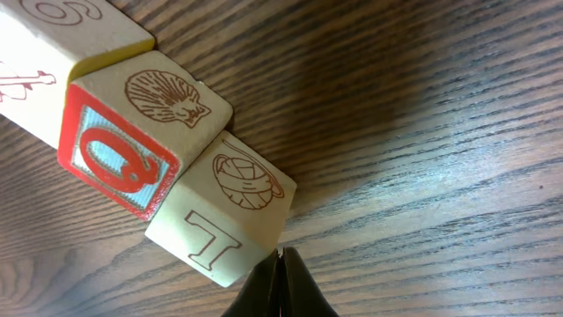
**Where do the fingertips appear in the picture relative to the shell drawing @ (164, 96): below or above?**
Below.

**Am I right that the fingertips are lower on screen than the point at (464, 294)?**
No.

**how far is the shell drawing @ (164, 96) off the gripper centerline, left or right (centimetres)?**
Left by 3.0 cm.

